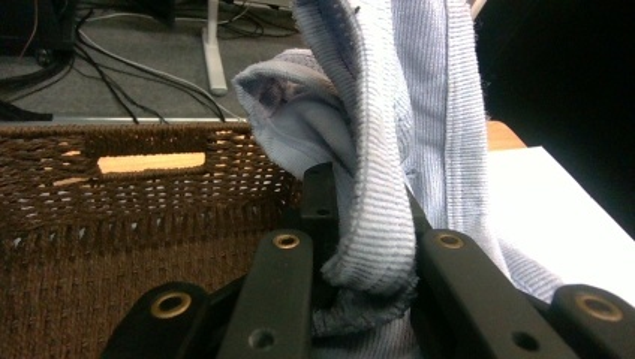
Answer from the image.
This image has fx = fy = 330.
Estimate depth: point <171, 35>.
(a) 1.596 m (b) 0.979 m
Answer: (a)
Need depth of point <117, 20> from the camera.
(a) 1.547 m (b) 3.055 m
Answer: (a)
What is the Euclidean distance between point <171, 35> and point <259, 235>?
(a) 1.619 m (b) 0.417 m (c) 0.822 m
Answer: (a)
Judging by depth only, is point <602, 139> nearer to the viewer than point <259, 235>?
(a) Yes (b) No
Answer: (b)
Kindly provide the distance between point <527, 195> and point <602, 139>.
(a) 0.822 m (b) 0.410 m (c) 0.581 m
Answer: (a)
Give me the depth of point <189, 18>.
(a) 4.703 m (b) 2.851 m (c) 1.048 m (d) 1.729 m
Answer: (d)
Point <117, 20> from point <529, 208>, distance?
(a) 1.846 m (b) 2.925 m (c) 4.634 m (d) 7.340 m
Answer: (a)
